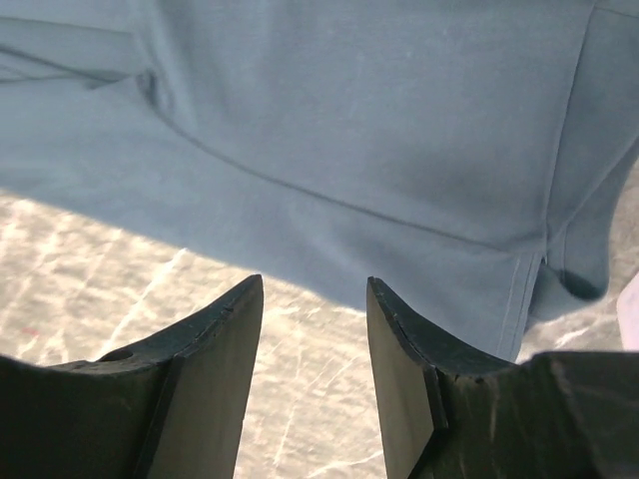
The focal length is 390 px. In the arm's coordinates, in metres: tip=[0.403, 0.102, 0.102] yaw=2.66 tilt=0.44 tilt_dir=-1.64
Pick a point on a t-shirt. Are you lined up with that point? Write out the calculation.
T-shirt: pixel (440, 149)
Where the gripper would land: (347, 202)
Error right in the picture ≈ 0.047 m
Error up in the picture ≈ 0.033 m
Picture right, in the arm's axes = (cos(yaw), sin(yaw)) = (cos(2.66), sin(2.66)) = (-0.886, 0.463)
Picture up, in the arm's axes = (-sin(yaw), cos(yaw)) = (-0.463, -0.886)
Move = error right × picture right + error up × picture up = 0.047 × (-0.886, 0.463) + 0.033 × (-0.463, -0.886) = (-0.057, -0.007) m
New position = tip + move = (0.403, 0.102) + (-0.057, -0.007) = (0.346, 0.095) m
Distance to move = √((-0.057)² + (-0.007)²) = 0.057 m
Lined up (within 0.02 m)? 0.057 ≥ 0.02, so no
